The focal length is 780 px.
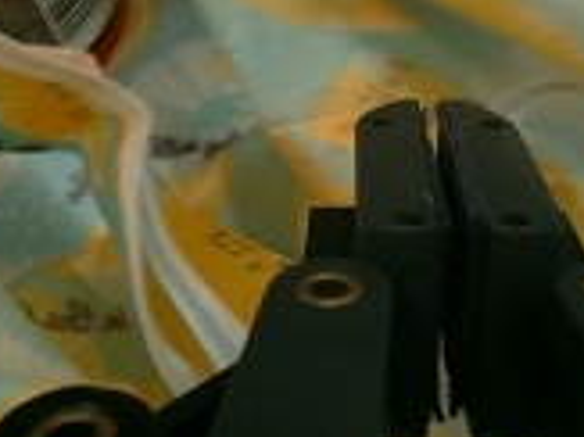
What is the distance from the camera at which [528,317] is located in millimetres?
74

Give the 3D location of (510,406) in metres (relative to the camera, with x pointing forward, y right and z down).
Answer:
(0.077, 0.022, 0.018)

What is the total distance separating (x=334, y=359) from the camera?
6.1 centimetres

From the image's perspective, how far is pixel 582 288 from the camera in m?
0.069

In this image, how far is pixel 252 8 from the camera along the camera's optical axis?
156mm

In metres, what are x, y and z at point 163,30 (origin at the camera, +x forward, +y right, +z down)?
(0.186, -0.031, -0.045)

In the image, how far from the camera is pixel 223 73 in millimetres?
179

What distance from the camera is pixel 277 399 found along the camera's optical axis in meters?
0.058

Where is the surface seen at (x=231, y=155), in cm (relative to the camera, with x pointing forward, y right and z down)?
(16.7, -1.3, -1.4)

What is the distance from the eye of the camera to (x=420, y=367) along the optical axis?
7.6cm

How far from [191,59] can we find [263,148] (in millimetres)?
34

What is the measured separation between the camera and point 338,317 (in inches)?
2.59

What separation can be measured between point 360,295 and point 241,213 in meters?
0.095

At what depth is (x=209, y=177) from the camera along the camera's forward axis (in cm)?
16.6
